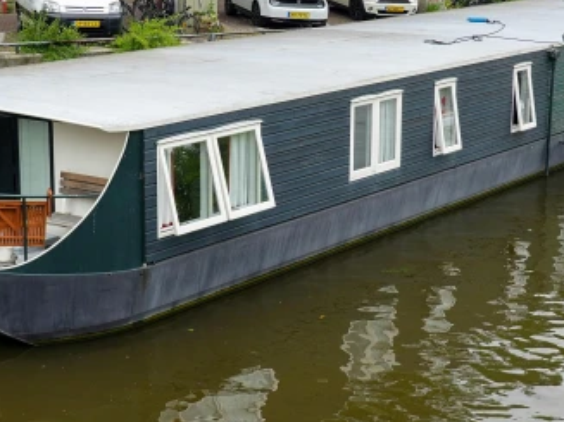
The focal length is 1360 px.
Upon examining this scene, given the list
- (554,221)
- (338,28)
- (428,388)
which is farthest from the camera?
(338,28)

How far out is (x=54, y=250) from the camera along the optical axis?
15109mm

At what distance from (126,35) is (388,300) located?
869 centimetres

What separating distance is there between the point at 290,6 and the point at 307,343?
17.6 meters

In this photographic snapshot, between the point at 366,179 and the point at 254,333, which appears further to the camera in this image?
the point at 366,179

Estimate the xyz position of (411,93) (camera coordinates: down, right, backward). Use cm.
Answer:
(-182, 200, -2097)

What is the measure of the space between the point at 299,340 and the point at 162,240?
6.75 ft

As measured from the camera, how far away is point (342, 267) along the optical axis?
63.5 feet

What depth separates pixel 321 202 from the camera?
19157 mm

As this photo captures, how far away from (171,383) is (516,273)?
21.3ft

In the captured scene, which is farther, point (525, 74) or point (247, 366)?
point (525, 74)

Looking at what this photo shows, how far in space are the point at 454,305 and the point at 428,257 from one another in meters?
2.11

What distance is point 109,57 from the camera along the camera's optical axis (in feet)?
71.1

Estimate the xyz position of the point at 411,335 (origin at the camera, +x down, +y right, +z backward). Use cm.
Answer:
(154, 160, -1688)

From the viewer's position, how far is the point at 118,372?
15194 mm

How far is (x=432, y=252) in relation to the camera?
20.3 m

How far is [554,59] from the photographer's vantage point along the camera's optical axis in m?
24.9

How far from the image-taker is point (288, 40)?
81.3 feet

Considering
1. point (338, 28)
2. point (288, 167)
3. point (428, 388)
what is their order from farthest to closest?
1. point (338, 28)
2. point (288, 167)
3. point (428, 388)

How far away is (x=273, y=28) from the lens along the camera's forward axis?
32.8 meters

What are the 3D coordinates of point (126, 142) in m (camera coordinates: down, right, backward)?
(-0.80, -1.81, -15.75)

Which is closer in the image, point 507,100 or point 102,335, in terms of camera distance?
point 102,335

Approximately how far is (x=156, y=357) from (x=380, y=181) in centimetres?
600
